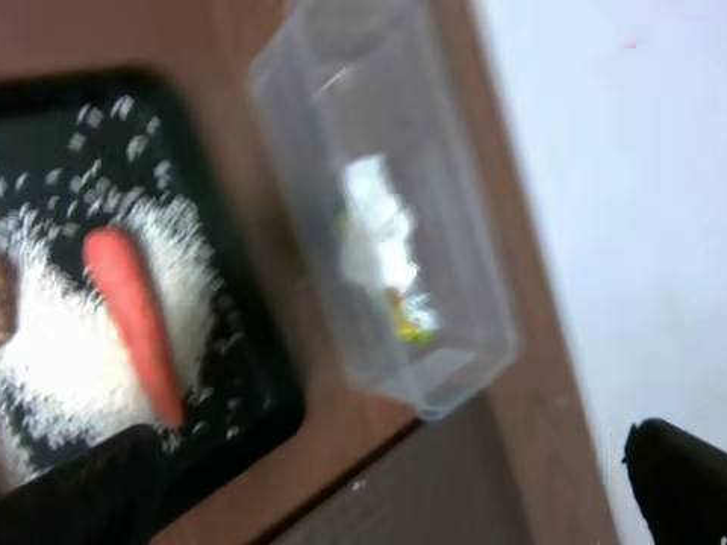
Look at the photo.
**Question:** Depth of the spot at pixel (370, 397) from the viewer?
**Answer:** 18 inches

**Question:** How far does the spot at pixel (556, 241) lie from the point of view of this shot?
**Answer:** 25 inches

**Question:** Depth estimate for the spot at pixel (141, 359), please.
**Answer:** 13 inches

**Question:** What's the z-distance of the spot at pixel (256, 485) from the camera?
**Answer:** 15 inches

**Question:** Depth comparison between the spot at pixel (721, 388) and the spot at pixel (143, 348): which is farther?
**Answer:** the spot at pixel (721, 388)

